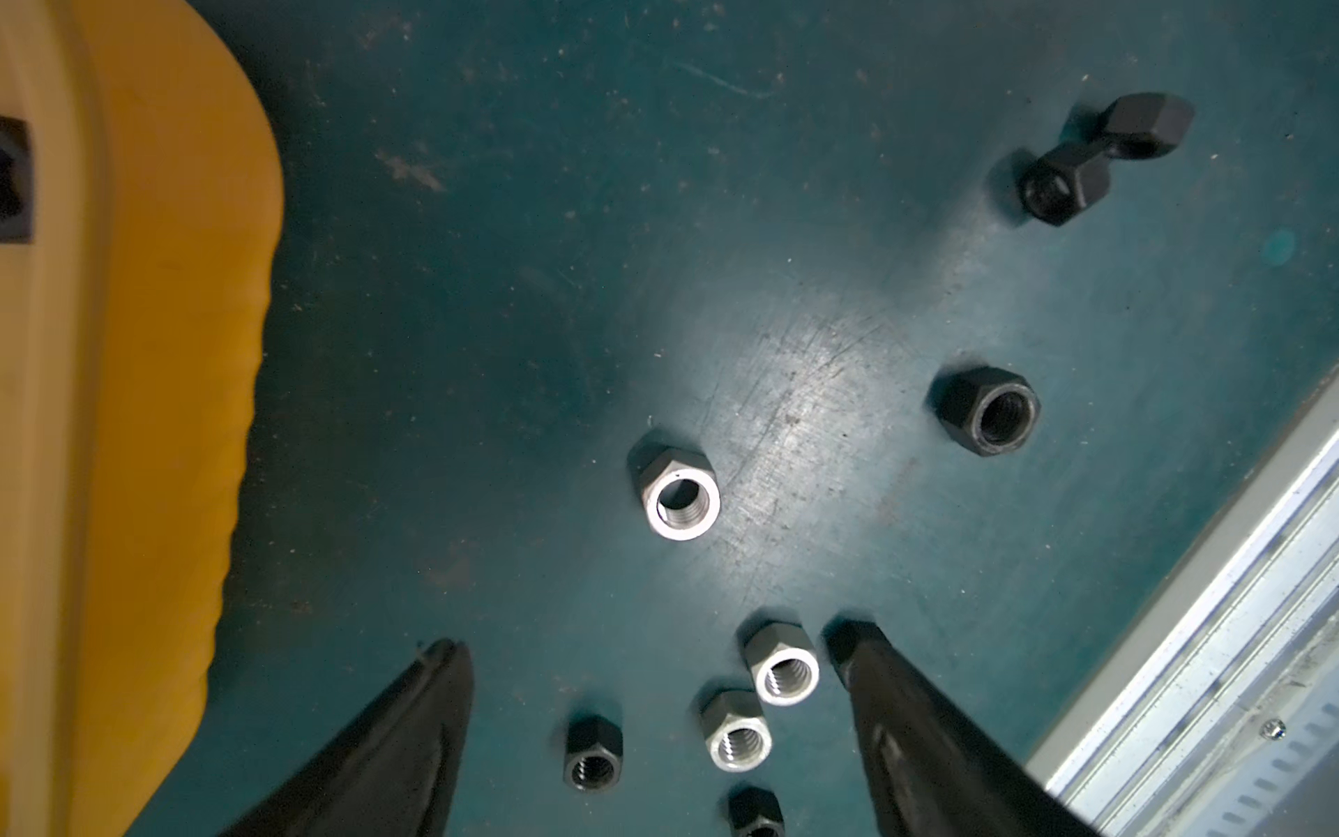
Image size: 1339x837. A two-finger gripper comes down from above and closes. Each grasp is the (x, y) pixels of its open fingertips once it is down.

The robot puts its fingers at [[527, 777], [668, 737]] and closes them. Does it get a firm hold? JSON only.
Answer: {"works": true}

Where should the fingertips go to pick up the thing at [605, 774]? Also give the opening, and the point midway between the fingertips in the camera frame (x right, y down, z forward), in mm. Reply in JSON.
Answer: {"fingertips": [[537, 751], [649, 744]], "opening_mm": 42, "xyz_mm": [-26, 121, 176]}

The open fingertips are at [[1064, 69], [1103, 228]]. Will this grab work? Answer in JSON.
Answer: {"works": true}

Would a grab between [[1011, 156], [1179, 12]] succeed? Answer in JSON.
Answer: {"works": false, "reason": "slips"}

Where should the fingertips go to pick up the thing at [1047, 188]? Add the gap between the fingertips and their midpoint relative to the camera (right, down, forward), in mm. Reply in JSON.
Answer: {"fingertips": [[1060, 89], [1105, 220]], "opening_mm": 40, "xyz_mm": [122, -67, 135]}

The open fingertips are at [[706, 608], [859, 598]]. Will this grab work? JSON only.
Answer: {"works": false, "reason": "misses"}

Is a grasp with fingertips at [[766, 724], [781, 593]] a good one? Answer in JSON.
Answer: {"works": false, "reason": "blocked"}

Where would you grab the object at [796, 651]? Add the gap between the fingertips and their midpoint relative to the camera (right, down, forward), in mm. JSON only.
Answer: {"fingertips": [[703, 661], [846, 653]], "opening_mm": 55, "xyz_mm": [42, 87, 174]}

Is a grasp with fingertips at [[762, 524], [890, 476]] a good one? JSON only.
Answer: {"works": false, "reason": "misses"}

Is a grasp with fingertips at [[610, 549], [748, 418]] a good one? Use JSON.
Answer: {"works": true}

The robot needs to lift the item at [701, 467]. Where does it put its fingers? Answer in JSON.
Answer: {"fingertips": [[611, 512], [747, 465]]}

